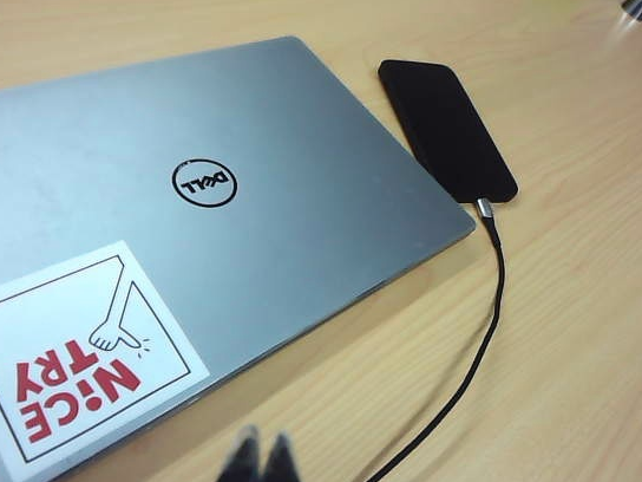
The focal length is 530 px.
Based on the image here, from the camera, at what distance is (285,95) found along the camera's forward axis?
41.1cm

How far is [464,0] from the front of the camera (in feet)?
2.151

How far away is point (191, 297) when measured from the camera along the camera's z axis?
0.285 m

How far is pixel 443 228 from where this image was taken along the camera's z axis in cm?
37.7

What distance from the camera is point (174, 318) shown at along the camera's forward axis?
0.903 ft

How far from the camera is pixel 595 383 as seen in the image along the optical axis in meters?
0.360

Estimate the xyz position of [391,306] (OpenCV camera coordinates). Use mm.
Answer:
(45, 42, 347)

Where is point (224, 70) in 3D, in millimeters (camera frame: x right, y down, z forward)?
(-73, -129, 406)

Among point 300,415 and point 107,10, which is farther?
point 107,10

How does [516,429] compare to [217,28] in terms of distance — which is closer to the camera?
[516,429]

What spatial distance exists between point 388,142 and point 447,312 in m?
0.140

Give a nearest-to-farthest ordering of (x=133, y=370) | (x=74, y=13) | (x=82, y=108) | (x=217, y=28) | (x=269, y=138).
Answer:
(x=133, y=370) → (x=82, y=108) → (x=269, y=138) → (x=74, y=13) → (x=217, y=28)

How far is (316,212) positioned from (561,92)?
0.385 m

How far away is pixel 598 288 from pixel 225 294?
29.4 centimetres

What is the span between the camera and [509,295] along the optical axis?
0.385 m

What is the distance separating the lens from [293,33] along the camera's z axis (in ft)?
1.651

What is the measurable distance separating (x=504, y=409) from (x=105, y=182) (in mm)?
273

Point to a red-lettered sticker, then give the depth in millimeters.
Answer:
(59, 365), 245 millimeters
